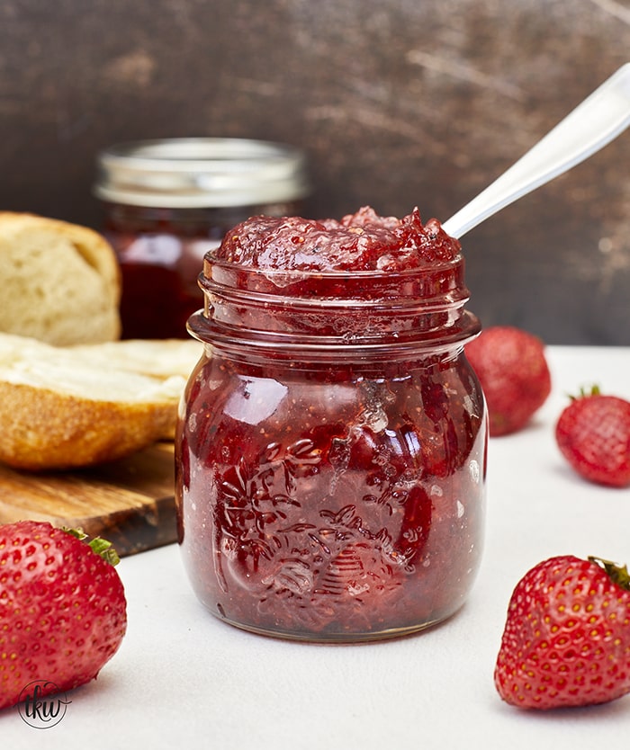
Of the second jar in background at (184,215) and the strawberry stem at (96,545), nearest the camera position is the strawberry stem.
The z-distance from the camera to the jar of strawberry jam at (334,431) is 388 mm.
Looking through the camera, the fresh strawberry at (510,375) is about 548 mm away.
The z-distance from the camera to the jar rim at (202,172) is 600 mm.
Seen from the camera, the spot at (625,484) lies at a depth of 502 mm.
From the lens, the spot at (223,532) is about 400 mm away.
